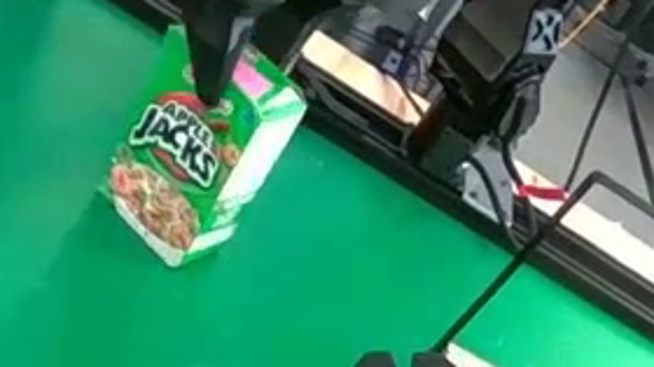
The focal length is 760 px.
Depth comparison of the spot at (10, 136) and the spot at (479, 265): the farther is the spot at (479, 265).
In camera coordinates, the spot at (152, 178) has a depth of 44 cm.
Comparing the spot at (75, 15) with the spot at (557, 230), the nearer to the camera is the spot at (75, 15).
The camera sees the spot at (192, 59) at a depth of 39 cm.
